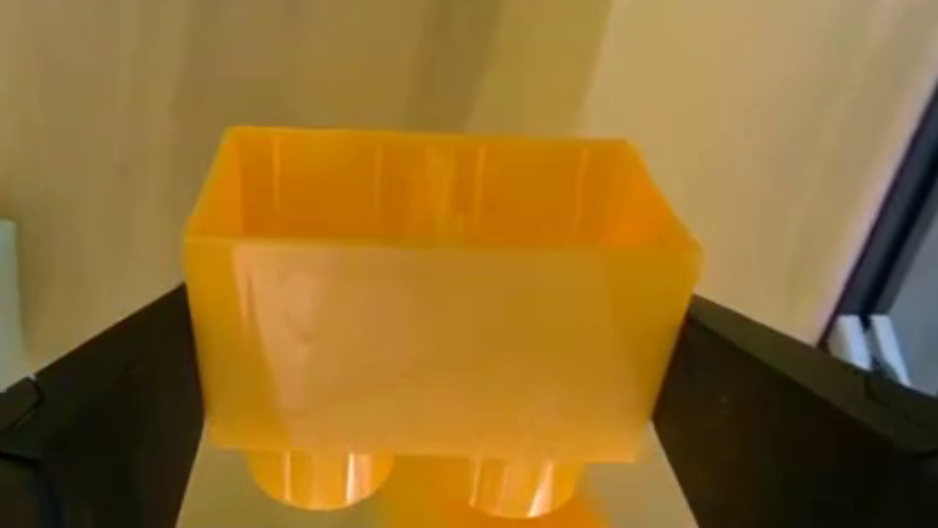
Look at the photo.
Does the glossy yellow plastic brick seen at <442, 278> measure less than 120mm from side to side?
yes
Please tell me the depth of the glossy yellow plastic brick seen at <442, 278> as seen from the camera.
The camera is separated from the glossy yellow plastic brick seen at <442, 278> by 86mm.
